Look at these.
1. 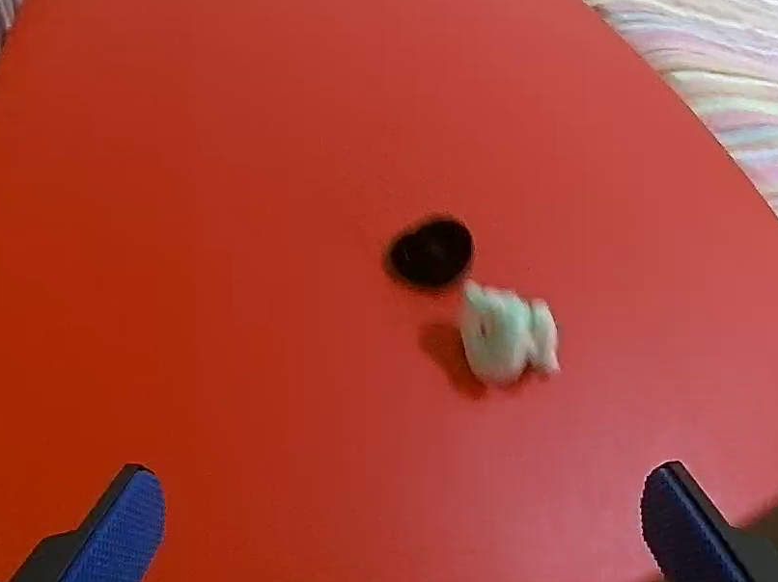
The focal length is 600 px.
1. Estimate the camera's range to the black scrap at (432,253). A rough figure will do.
280 millimetres.
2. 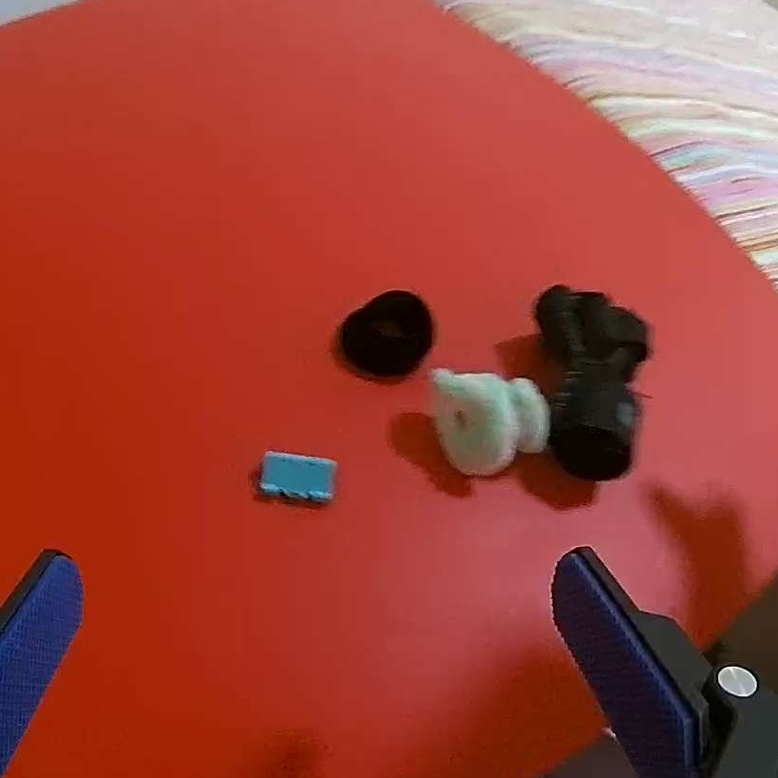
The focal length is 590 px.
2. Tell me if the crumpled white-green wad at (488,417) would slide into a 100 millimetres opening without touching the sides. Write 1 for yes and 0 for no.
1
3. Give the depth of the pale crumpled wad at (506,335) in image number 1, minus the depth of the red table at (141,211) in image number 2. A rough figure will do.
-49 millimetres.
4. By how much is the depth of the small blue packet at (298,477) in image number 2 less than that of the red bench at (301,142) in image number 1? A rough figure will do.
123 millimetres.
